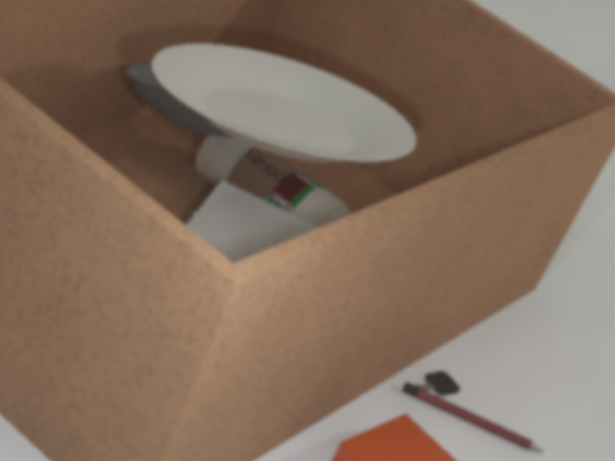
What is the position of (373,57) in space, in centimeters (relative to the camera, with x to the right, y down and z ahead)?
(6.8, -17.8, 141.3)

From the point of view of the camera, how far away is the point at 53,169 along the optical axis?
873 mm

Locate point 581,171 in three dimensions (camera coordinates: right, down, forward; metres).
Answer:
(0.252, -0.054, 1.254)

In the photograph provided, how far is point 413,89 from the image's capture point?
1.394m

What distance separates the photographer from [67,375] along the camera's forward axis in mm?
915

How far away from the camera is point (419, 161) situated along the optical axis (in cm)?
141.1

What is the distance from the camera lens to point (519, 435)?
115.1cm

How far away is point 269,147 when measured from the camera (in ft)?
3.493

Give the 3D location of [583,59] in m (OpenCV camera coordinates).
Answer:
(0.399, -0.247, 1.978)

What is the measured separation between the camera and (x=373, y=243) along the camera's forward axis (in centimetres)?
94.5

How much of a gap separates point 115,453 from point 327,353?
0.601 feet

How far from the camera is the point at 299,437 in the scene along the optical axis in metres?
1.062

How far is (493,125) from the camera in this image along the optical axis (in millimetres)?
1350
